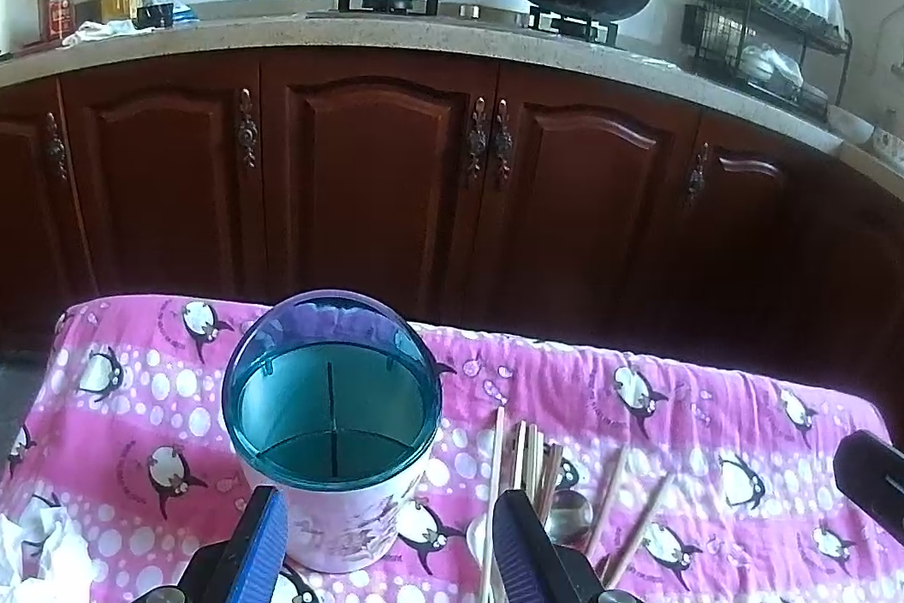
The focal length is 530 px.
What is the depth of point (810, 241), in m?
0.865
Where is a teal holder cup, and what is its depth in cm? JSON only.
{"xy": [330, 387], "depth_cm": 32.8}
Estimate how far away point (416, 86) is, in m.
0.781
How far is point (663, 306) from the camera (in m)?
1.044
